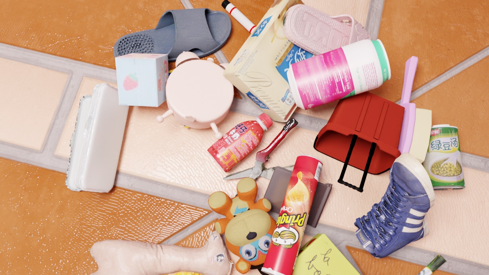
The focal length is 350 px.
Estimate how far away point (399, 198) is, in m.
0.554
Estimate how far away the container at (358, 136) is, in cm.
65.7
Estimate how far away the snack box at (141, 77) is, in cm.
69.6
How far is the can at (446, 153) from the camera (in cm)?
68.0
